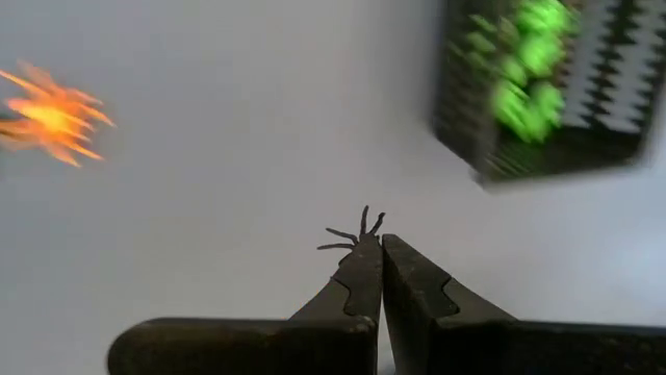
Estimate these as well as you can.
**How far apart are the tiny black spider at pixel [362, 224] and the point at [63, 292] in real space, point to point? Reply in plain English.**
The real-world distance between the tiny black spider at pixel [362, 224] and the point at [63, 292] is approximately 149mm.

**How far apart are the point at [228, 152] and the point at [103, 139] in real space, point to point? Reply in plain English.**
The real-world distance between the point at [228, 152] and the point at [103, 139] is approximately 50mm.

**How far apart are the point at [481, 248] and the point at [230, 109] in real space, point to point? Reply in plain English.**
The real-world distance between the point at [481, 248] and the point at [230, 109] is approximately 185mm.

